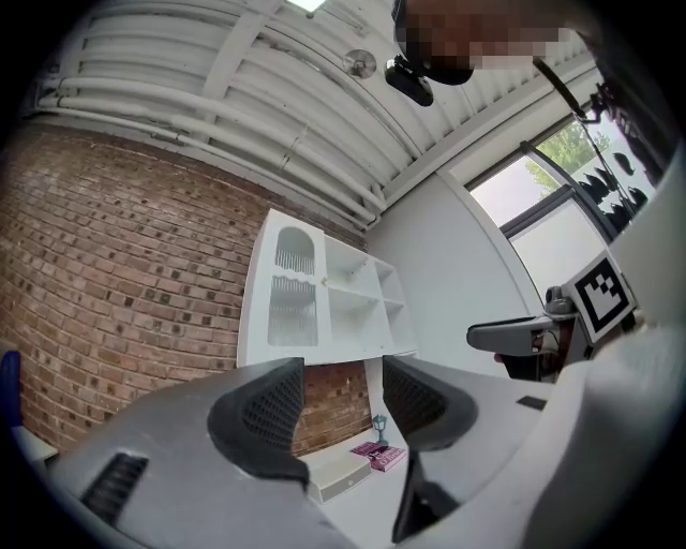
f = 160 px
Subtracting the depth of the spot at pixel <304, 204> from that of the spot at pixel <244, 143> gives -60.7 cm.
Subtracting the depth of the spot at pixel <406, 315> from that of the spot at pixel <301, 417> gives -47.0 cm.
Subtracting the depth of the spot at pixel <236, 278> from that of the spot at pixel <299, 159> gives 35.9 cm.
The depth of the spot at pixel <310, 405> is 67.8 cm.
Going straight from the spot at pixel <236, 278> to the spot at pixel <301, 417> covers 77.8 cm.
